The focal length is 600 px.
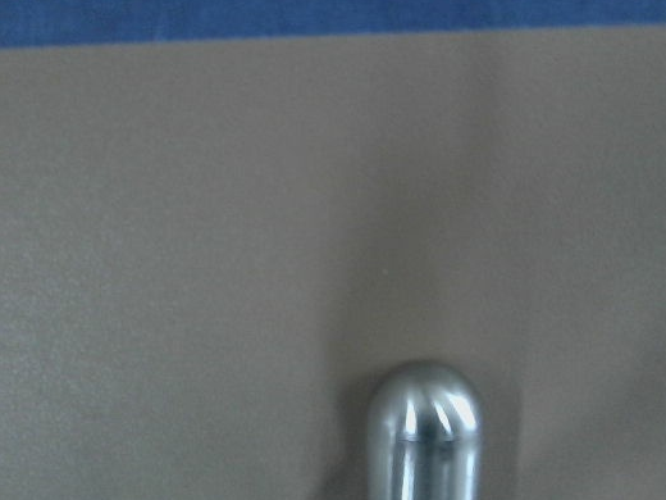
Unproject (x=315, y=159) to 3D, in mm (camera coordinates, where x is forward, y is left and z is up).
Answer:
(117, 3, 18)

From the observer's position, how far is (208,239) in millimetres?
124

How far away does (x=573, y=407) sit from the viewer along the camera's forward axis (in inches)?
5.49

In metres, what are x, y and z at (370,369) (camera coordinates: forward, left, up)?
(0.136, -0.009, -0.027)

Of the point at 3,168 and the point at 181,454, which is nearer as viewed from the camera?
the point at 3,168

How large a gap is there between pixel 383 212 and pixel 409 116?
2.0cm

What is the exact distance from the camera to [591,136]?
0.114 m

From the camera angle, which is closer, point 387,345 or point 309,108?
point 309,108

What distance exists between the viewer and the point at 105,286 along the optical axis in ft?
0.422

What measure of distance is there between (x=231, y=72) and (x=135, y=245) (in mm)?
41

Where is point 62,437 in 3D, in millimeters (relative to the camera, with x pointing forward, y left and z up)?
(145, 65, -45)

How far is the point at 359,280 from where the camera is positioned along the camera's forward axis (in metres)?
0.127

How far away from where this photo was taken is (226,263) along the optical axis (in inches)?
4.96

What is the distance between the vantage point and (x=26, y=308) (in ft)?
0.430

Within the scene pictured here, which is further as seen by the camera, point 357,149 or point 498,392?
point 498,392

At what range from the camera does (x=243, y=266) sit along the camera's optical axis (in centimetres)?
12.6

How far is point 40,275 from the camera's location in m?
0.128

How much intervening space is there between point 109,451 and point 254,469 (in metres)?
0.035

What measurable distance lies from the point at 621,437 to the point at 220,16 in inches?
5.15

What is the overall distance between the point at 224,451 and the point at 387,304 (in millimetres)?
56

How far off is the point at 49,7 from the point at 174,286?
0.189ft
